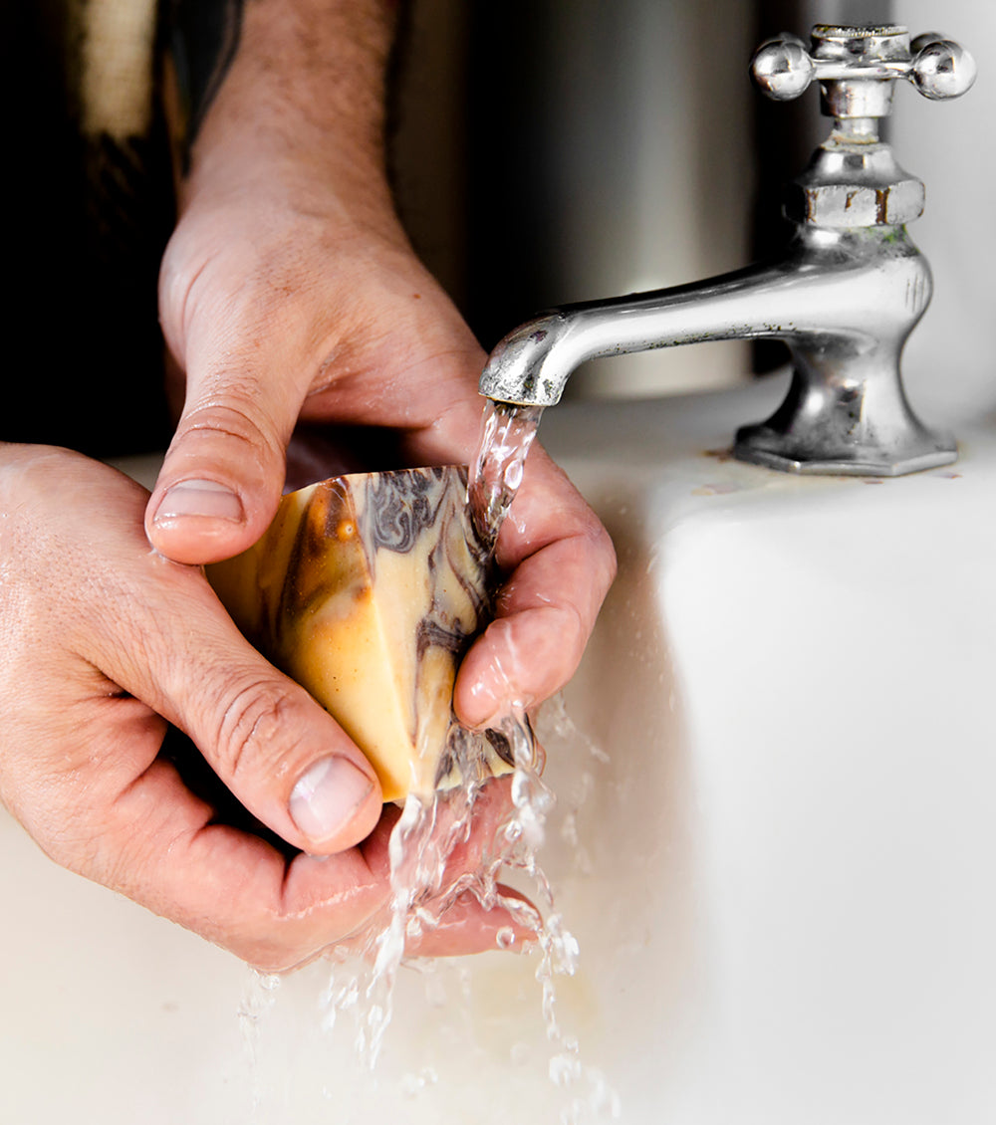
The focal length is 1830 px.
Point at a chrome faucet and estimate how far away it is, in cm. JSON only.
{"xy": [808, 285], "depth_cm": 42.3}
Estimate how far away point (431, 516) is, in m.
0.371
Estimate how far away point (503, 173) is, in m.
0.537
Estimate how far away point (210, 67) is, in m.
0.520
